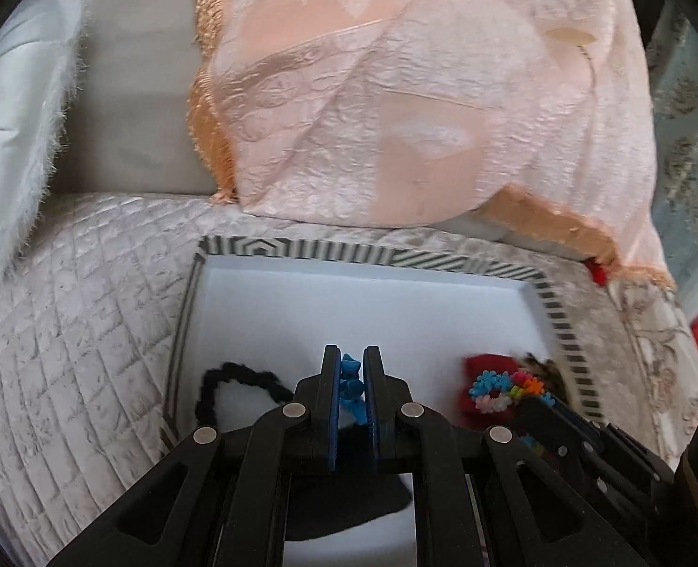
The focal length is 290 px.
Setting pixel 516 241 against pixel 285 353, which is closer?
pixel 285 353

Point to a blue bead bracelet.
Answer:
[351, 379]

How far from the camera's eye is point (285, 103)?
0.206 m

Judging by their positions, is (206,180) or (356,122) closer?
(356,122)

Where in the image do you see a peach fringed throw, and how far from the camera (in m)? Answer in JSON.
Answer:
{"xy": [399, 113], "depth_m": 0.226}

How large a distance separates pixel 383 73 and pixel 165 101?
221 mm

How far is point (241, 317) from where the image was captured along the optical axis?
193 mm

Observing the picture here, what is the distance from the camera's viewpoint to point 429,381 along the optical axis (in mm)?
197

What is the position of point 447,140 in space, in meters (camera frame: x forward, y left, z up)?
(0.233, -0.091, 0.133)

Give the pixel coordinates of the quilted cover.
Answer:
(82, 337)

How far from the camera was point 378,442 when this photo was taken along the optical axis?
0.233 ft

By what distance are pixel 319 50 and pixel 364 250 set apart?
170 millimetres

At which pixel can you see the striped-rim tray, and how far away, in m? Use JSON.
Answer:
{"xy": [307, 251], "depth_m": 0.213}

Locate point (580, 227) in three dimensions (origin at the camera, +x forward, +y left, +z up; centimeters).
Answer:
(29.9, -32.1, 8.0)

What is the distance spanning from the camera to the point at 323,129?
23.9cm

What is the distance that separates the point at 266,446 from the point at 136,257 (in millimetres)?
233

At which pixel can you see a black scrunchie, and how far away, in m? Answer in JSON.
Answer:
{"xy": [241, 379], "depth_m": 0.165}

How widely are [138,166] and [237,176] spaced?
0.147 m

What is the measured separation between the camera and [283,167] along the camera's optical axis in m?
0.255

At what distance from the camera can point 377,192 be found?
273mm

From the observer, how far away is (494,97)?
0.205 m

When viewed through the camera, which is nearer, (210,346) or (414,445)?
(414,445)
